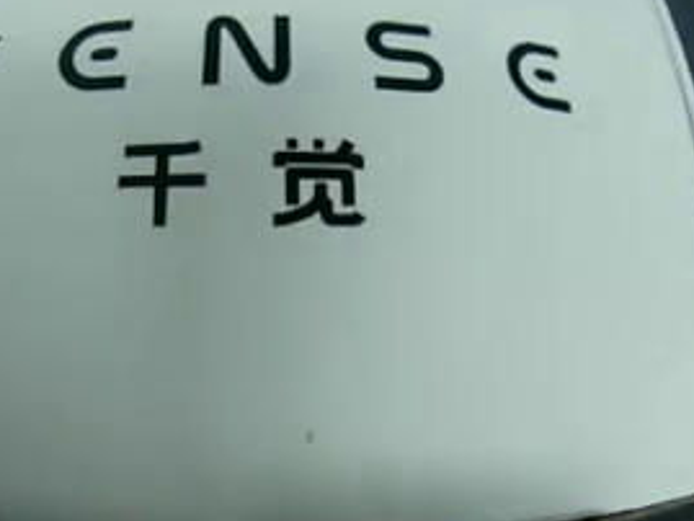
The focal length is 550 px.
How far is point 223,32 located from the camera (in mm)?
93

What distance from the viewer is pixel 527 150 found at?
99mm

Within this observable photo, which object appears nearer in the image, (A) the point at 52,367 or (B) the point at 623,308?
(A) the point at 52,367

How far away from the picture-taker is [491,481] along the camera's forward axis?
0.280 ft

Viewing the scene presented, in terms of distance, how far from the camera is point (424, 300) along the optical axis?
90 millimetres

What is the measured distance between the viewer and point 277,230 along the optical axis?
8.7 centimetres

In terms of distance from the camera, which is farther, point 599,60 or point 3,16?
point 599,60

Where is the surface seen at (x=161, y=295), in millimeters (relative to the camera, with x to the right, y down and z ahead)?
(-29, 5, 81)

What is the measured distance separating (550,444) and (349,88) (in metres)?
0.072

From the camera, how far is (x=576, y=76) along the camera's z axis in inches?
4.16

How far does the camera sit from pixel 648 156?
106 millimetres

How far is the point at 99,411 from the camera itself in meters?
0.076

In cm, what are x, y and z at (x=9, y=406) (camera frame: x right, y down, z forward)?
(-5.4, 2.3, 7.3)

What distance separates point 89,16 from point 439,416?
9.7cm

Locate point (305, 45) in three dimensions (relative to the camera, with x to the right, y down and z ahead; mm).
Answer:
(-6, -40, 95)

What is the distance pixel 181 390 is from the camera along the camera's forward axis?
0.260 feet

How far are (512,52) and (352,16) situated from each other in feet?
0.109

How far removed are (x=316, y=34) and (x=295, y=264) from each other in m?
0.044

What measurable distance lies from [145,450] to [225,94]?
0.061 m

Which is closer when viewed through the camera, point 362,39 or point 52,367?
point 52,367
